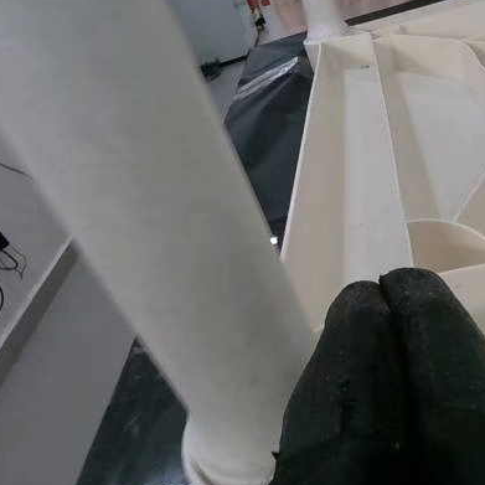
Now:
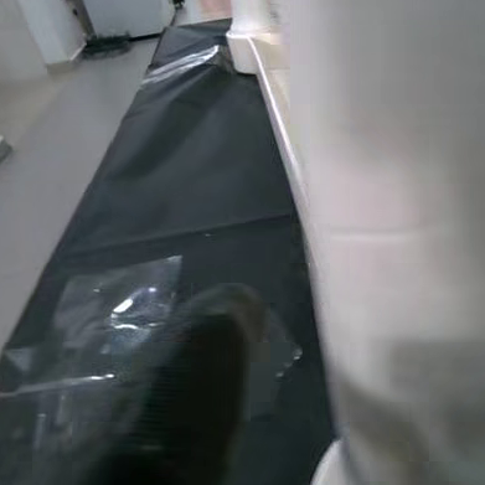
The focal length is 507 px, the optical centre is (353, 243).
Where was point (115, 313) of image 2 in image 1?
hidden
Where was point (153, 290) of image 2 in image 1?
hidden
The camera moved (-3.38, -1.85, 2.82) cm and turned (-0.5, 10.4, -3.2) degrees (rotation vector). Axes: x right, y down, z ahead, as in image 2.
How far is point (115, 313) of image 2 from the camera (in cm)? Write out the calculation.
Match in image 1: hidden, so can't triangulate
Depth ≈ 22.8 cm
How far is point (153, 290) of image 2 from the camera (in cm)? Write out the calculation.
Match in image 1: hidden, so can't triangulate
Depth ≈ 23.9 cm
